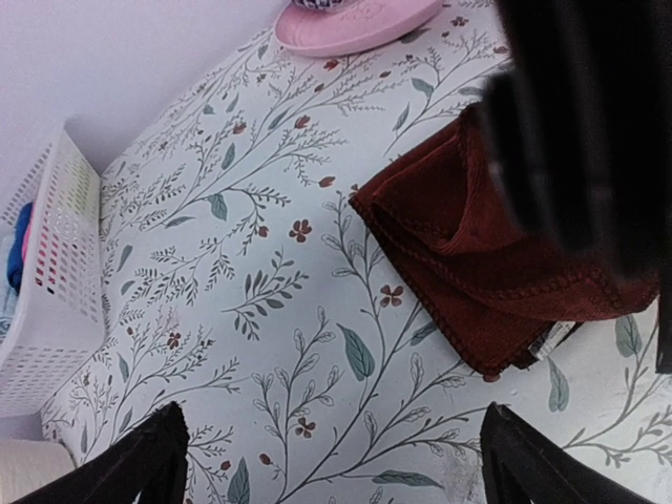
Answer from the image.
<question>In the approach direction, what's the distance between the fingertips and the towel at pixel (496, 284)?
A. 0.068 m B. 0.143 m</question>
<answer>A</answer>
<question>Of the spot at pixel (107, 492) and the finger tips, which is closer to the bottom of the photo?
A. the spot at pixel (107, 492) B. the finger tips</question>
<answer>A</answer>
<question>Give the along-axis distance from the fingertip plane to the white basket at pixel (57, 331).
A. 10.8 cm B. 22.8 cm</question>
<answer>A</answer>
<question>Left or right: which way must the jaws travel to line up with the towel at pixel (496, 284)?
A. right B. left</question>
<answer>A</answer>
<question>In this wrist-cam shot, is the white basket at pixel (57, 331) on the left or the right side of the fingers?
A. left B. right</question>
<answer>A</answer>
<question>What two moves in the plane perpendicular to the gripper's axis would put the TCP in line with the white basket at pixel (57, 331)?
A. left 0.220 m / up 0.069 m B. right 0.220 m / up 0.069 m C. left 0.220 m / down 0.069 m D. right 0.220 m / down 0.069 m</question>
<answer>C</answer>
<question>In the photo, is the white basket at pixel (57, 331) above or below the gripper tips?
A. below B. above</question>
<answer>B</answer>
